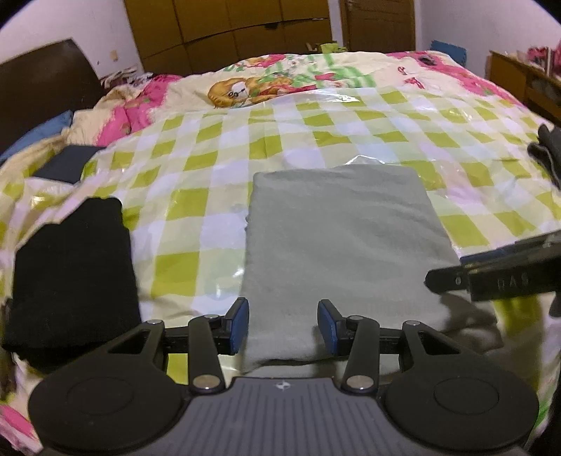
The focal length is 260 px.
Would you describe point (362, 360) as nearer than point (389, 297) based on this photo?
Yes

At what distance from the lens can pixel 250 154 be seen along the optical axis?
15.67 inches

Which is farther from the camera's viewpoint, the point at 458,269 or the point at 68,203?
the point at 68,203

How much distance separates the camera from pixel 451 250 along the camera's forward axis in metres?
0.204

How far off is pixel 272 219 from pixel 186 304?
4.59 inches

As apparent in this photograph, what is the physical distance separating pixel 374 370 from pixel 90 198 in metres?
0.424

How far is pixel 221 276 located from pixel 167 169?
0.869ft

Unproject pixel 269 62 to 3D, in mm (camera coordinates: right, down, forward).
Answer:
(-50, -757, 902)

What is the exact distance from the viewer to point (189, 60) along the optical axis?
5.711 ft

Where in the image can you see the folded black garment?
[73,274]

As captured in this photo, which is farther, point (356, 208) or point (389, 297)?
point (356, 208)

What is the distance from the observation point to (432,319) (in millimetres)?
151

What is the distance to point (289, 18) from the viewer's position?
5.102 feet

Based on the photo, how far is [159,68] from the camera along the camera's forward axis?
68.10 inches

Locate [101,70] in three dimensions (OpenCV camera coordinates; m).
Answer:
(-1.198, -1.147, 1.131)

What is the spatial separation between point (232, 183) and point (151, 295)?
0.187m

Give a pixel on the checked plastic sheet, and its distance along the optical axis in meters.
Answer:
(210, 196), 0.339 meters

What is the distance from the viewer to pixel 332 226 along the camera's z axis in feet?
0.758

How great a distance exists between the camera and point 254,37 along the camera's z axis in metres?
1.659
